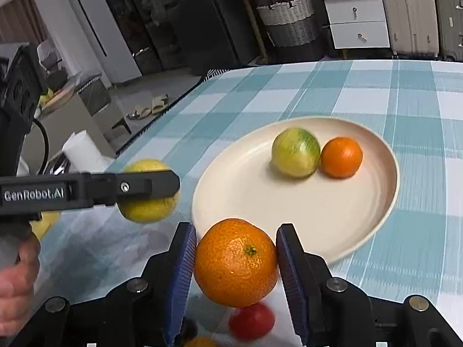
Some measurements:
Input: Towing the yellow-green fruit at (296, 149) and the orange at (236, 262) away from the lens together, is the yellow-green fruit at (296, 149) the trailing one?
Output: No.
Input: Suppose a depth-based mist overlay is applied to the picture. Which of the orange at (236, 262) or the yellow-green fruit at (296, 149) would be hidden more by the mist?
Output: The yellow-green fruit.
